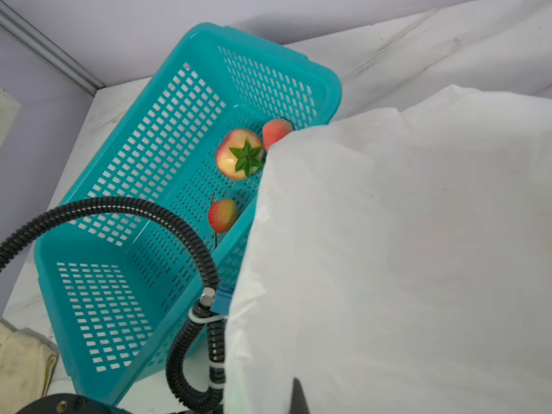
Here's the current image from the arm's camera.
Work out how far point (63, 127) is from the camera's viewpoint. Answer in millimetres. 696 millimetres
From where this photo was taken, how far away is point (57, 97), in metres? 0.685 metres
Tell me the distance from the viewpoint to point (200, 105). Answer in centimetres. 44.7 centimetres
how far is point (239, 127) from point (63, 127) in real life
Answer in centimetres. 47.9 centimetres
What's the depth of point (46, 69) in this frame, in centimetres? 66.7 centimetres
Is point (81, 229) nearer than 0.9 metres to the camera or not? Yes
